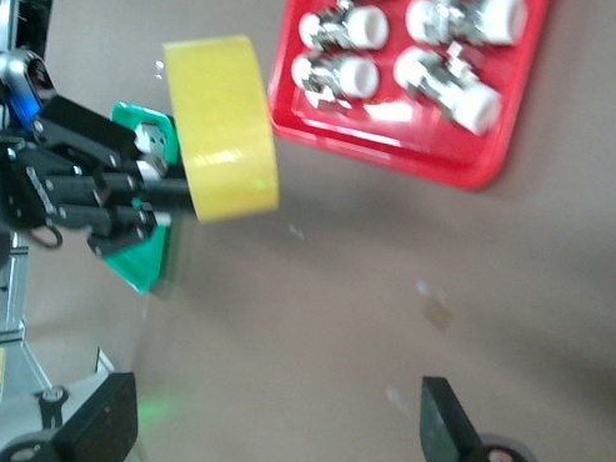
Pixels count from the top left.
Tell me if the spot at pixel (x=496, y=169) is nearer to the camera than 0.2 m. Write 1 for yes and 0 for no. 0
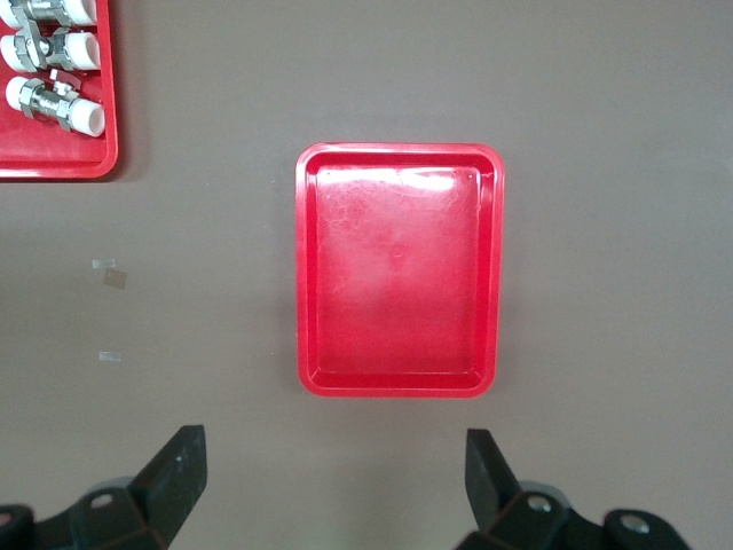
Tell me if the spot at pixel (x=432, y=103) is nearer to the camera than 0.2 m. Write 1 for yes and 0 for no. 0
